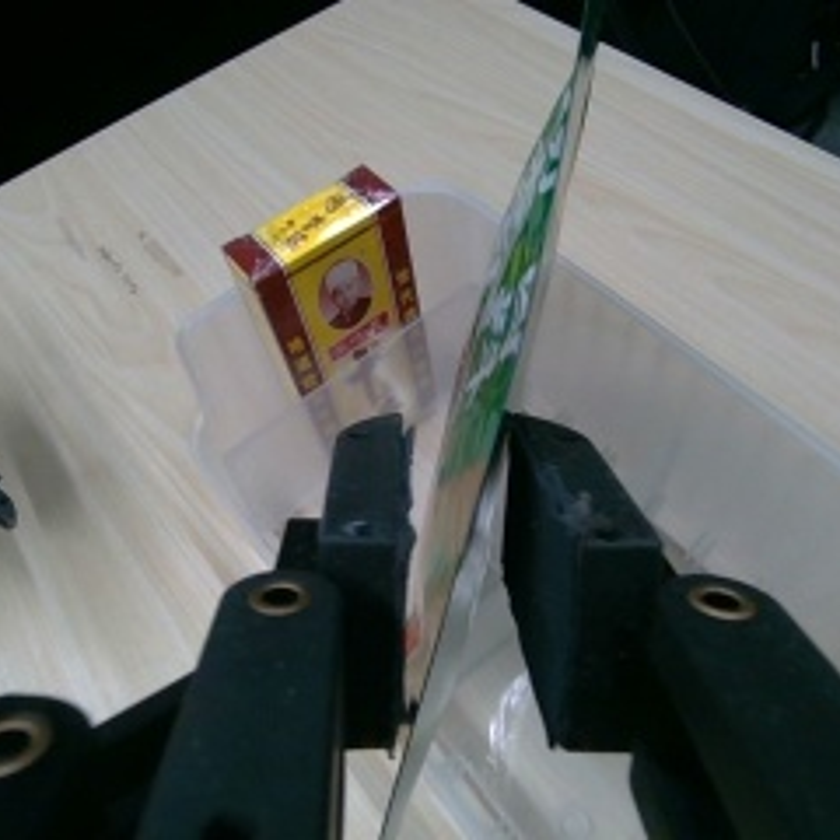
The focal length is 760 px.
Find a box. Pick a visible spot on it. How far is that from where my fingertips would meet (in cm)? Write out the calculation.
Where the fingertips would meet: pixel (440, 464), depth ≈ 11.2 cm
Box: pixel (323, 264), depth ≈ 25.2 cm
Forward = object depth - fingertip depth = 25.2 - 11.2 = 14.0 cm
Right of the fingertips ≈ -2.8 cm
Down from the fingertips ≈ -5.8 cm
Distance = √(forward² + right² + down²) = √(14.0² + (-2.8)² + (-5.8)²) = 15.4 cm
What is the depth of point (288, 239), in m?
0.250
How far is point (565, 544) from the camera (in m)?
0.075
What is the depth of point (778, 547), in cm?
25.8
